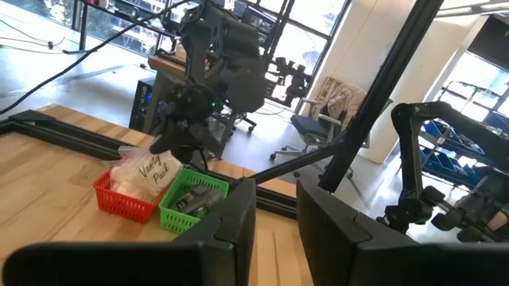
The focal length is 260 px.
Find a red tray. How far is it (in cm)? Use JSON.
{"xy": [117, 203], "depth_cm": 45.1}
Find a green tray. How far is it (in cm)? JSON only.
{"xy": [176, 222], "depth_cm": 46.4}
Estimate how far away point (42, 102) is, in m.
2.417
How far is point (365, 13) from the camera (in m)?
3.976
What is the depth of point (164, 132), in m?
0.438
